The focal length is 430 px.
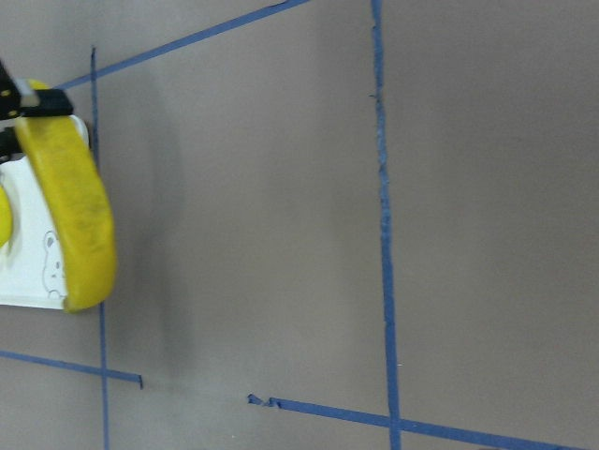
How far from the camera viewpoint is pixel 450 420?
1.152 feet

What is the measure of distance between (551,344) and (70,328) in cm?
56.7

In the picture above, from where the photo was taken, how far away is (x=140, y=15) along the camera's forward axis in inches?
20.13

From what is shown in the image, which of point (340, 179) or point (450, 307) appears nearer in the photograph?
point (450, 307)

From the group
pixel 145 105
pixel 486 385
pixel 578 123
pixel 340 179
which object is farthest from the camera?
pixel 145 105

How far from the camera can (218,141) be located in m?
0.459

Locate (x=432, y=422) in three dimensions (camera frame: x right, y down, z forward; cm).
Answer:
(10.9, 16.4, 35.8)

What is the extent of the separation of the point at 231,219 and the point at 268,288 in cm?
8.2

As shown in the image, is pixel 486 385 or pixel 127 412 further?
pixel 127 412

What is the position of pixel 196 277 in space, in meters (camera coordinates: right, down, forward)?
(-0.115, 0.059, 0.478)

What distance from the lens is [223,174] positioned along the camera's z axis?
0.457 m

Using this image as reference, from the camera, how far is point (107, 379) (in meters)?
0.552

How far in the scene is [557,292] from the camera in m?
0.314

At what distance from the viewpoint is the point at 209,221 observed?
0.468 metres

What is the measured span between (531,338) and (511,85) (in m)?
0.190

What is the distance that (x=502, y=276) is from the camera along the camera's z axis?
1.086 ft

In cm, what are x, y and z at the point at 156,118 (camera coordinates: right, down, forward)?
(-16.7, -12.2, 50.2)

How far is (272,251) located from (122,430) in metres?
0.321

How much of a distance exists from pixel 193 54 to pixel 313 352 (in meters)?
0.338

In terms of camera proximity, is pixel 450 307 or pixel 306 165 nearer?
pixel 450 307

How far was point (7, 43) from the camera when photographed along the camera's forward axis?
0.647 m

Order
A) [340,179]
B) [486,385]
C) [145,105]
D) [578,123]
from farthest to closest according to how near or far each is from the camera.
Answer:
[145,105]
[340,179]
[486,385]
[578,123]

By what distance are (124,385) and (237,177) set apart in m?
0.305
